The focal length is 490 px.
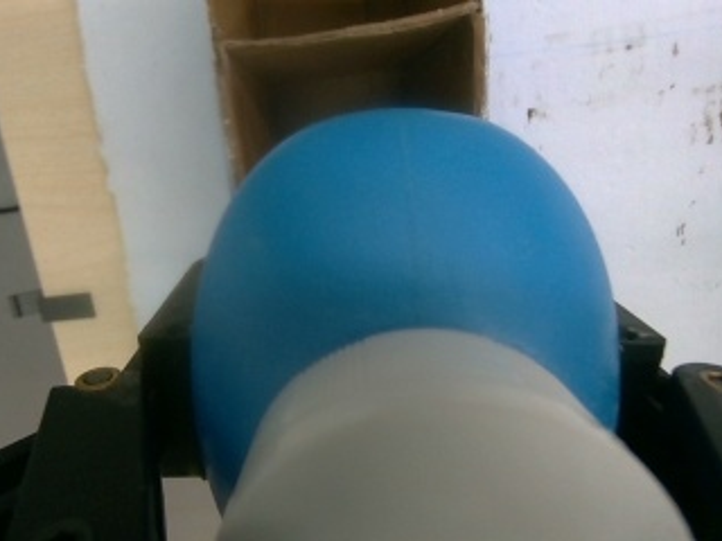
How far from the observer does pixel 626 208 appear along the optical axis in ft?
1.21

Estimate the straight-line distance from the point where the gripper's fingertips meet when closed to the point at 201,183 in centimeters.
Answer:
27.2

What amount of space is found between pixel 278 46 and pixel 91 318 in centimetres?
30.6

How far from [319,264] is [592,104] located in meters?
0.34

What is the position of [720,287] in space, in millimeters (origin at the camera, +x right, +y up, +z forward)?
(273, -13, 390)

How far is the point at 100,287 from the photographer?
1.241ft

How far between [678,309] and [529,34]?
0.24 m

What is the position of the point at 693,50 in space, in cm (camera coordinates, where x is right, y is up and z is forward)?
(22.5, 15.0, 34.7)

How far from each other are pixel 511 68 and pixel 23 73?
347 millimetres

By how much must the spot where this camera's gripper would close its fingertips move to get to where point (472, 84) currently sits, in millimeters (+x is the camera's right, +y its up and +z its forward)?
(40, 77, 76)

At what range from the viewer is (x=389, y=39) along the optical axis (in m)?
0.20

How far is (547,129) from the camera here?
13.85 inches

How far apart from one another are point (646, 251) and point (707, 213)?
5.0cm

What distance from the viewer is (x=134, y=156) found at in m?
0.34

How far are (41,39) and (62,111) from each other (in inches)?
1.97

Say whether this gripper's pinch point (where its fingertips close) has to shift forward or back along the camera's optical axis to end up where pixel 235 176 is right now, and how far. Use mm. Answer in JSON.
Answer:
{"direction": "forward", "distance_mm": 76}

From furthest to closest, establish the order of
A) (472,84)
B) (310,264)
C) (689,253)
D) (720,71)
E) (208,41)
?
(689,253) → (720,71) → (208,41) → (472,84) → (310,264)

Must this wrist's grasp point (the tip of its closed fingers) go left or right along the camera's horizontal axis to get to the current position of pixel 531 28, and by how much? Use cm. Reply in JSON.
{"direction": "right", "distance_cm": 11.1}

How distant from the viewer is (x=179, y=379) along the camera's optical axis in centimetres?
9.0

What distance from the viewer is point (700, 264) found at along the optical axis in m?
0.39

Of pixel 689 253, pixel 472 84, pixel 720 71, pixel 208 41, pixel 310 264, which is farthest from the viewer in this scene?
pixel 689 253

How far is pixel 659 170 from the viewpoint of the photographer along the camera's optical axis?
1.196 ft

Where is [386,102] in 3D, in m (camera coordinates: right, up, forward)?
(0.017, 0.116, 0.339)

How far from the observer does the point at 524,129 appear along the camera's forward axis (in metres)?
0.35

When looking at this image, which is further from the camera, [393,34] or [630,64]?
[630,64]

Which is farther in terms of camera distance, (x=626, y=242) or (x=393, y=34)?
(x=626, y=242)

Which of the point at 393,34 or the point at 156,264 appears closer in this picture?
the point at 393,34
